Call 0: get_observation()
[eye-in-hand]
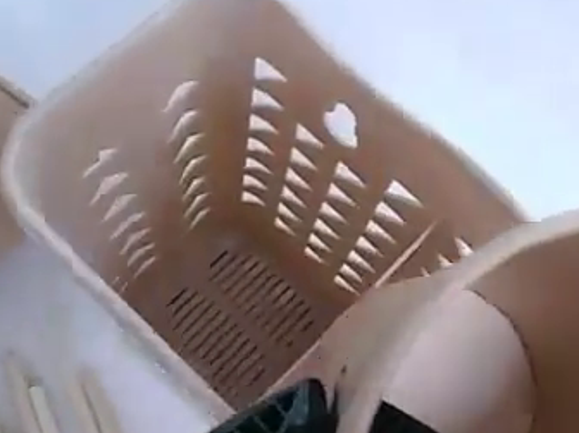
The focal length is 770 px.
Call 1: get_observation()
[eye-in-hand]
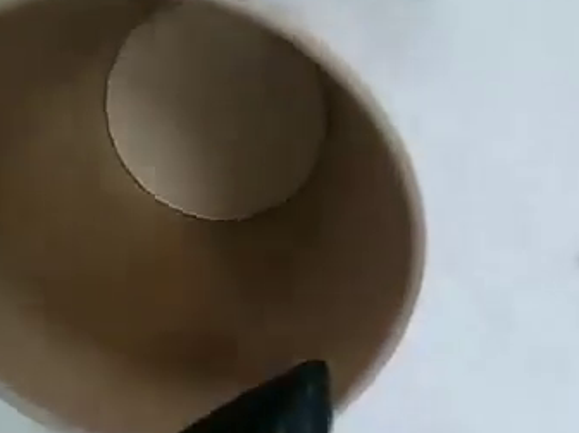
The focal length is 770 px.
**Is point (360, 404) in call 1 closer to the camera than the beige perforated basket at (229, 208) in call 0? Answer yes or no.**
Yes

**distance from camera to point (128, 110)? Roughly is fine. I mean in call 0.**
0.20 m

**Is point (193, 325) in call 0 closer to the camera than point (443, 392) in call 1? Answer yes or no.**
No

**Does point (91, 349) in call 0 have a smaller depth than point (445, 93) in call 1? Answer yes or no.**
No

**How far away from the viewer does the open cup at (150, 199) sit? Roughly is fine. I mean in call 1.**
0.20 m

